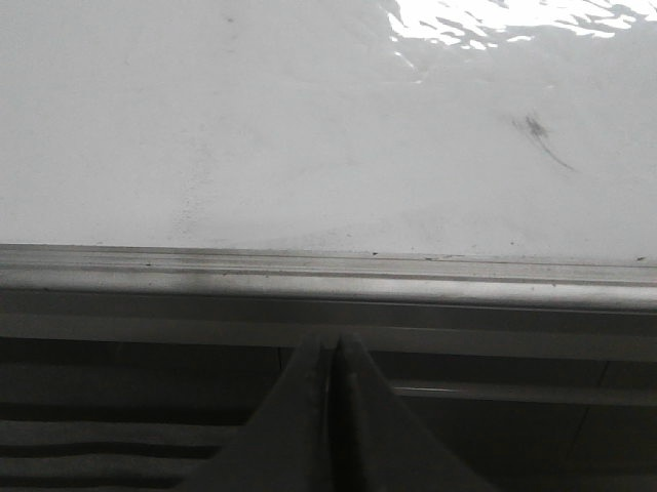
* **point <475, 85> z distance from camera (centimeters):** 22.5
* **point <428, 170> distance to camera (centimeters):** 22.2
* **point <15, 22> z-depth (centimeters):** 24.0
